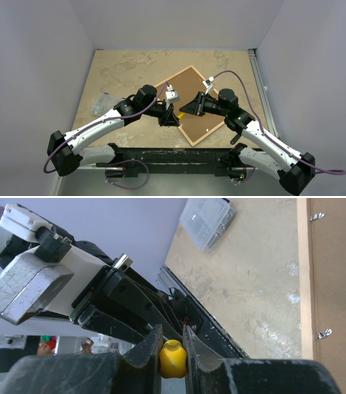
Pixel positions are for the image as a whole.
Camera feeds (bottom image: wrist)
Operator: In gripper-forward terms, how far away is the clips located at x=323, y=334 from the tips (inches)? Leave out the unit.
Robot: 2.0
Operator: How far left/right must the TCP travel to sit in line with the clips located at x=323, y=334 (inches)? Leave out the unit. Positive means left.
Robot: -8.4
